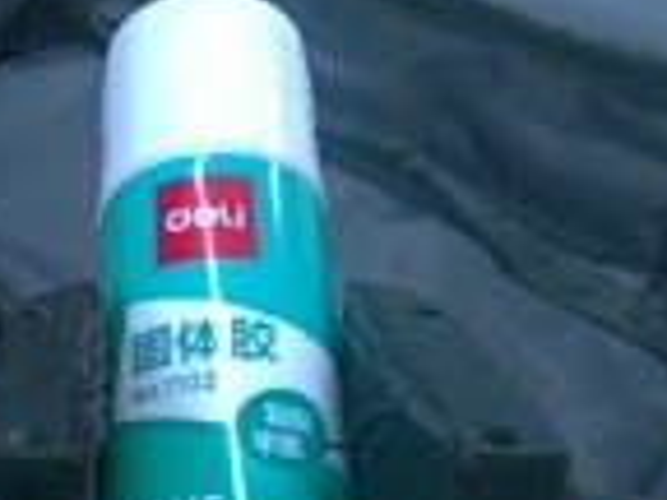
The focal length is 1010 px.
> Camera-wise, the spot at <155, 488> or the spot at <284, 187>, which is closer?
spot at <155, 488>
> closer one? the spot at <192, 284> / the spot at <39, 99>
spot at <192, 284>
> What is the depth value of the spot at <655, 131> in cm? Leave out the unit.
22.3
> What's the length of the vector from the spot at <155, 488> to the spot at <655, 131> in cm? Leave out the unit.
16.6
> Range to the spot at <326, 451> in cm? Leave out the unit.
9.1
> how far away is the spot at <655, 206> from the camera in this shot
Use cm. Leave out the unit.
22.4
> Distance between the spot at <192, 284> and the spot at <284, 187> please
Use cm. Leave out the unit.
2.0
